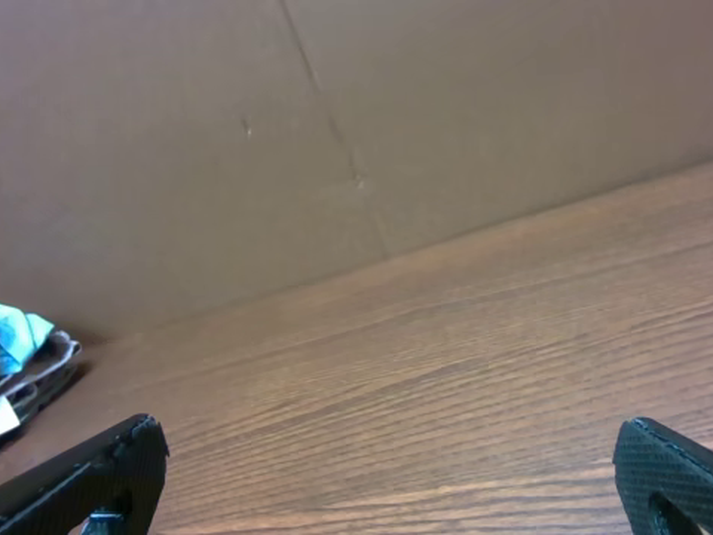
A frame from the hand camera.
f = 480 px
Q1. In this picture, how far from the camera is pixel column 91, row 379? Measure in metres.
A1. Approximately 0.702 metres.

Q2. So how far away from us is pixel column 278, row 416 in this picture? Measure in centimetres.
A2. Approximately 44.5 centimetres.

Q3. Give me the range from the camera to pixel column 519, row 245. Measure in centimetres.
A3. Approximately 53.9 centimetres.

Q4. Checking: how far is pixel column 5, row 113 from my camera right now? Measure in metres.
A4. Approximately 0.621 metres.

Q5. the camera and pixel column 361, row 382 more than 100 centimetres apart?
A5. No.

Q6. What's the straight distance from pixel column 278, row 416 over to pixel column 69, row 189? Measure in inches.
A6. Approximately 17.8 inches.

